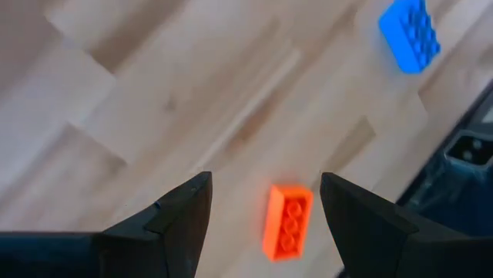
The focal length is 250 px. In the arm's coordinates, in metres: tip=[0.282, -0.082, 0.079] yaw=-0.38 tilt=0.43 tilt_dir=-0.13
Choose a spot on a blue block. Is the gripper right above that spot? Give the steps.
Blue block: at (410, 34)
Going straight down, the gripper lands at: (209, 137)
Error right in the picture ≈ 0.185 m
Error up in the picture ≈ 0.084 m
Picture right, in the arm's axes = (cos(yaw), sin(yaw)) = (cos(-0.38), sin(-0.38)) = (0.929, -0.371)
Picture up, in the arm's axes = (-sin(yaw), cos(yaw)) = (0.371, 0.929)
Move = error right × picture right + error up × picture up = 0.185 × (0.929, -0.371) + 0.084 × (0.371, 0.929) = (0.203, 0.009) m
New position = tip + move = (0.282, -0.082) + (0.203, 0.009) = (0.485, -0.073) m
Length of the move = √(0.203² + 0.009²) = 0.203 m
Lined up (within 0.02 m)? 0.203 ≥ 0.02, so no
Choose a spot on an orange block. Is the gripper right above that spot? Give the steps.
Orange block: at (287, 221)
Going straight down, the gripper lands at: (209, 137)
Error right in the picture ≈ 0.063 m
Error up in the picture ≈ -0.079 m
Picture right, in the arm's axes = (cos(yaw), sin(yaw)) = (cos(-0.38), sin(-0.38)) = (0.929, -0.371)
Picture up, in the arm's axes = (-sin(yaw), cos(yaw)) = (0.371, 0.929)
Move = error right × picture right + error up × picture up = 0.063 × (0.929, -0.371) + (-0.079) × (0.371, 0.929) = (0.029, -0.097) m
New position = tip + move = (0.282, -0.082) + (0.029, -0.097) = (0.311, -0.179) m
Length of the move = √(0.029² + (-0.097)²) = 0.101 m
Lined up (within 0.02 m)? 0.101 ≥ 0.02, so no
